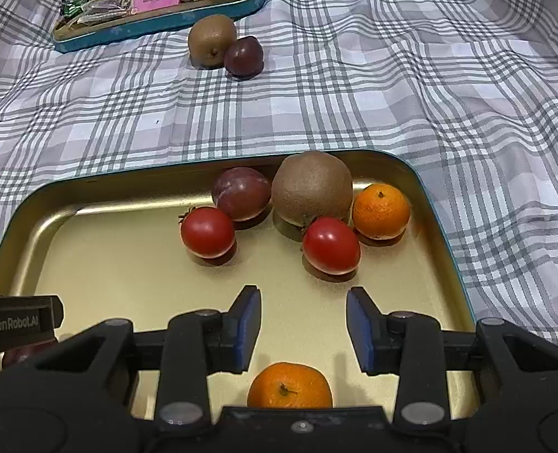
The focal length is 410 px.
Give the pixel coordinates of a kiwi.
(x=212, y=40)
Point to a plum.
(x=244, y=56)
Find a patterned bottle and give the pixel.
Not visible
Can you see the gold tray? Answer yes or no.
Yes
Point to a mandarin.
(x=290, y=384)
